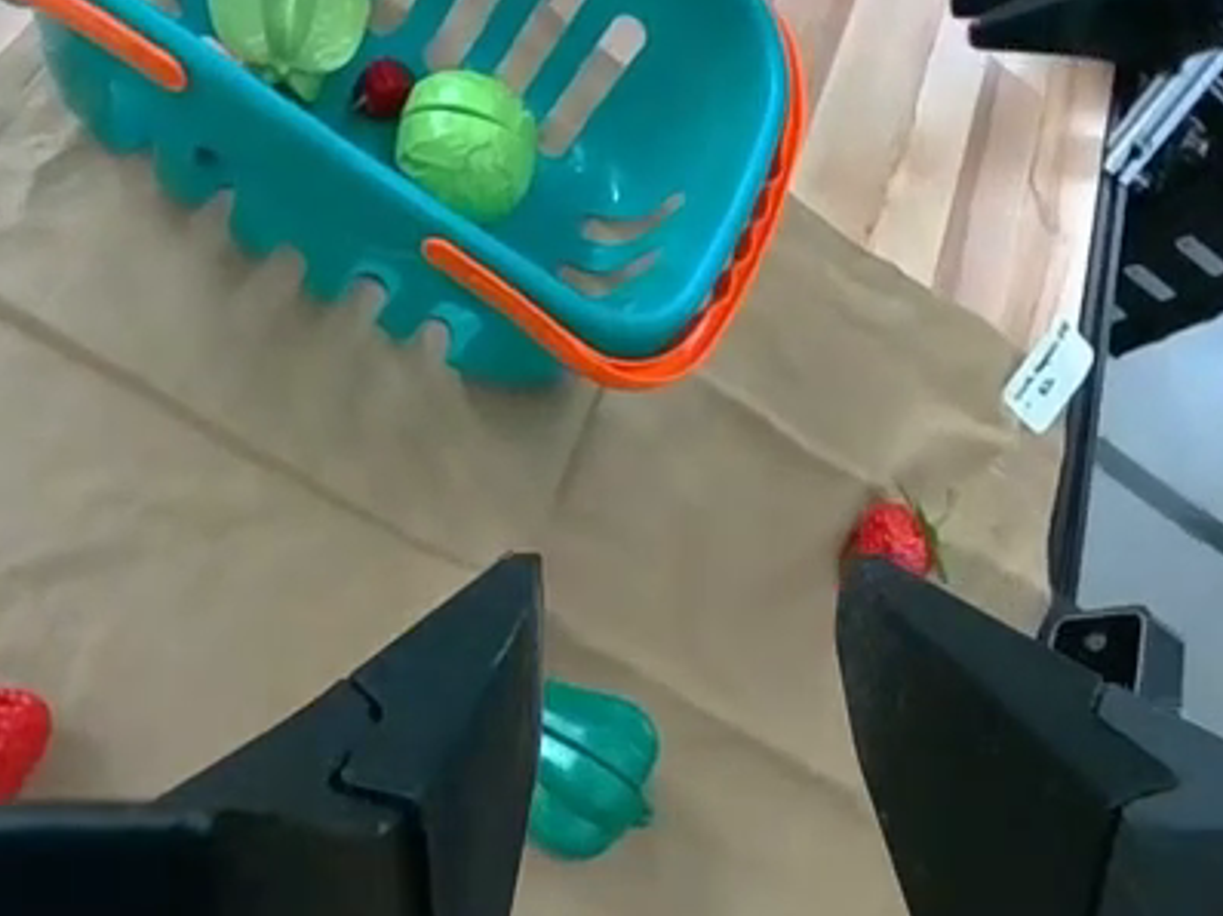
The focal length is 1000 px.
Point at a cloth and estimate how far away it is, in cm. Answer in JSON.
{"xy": [152, 487], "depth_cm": 28.8}
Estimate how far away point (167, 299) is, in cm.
30.7
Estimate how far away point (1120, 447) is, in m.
1.951
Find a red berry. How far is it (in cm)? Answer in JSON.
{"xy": [382, 87], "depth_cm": 35.5}
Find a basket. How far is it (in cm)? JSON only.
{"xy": [566, 318], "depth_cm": 25.9}
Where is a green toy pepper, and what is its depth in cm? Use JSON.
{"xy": [600, 736], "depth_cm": 29.3}
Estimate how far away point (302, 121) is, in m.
0.235
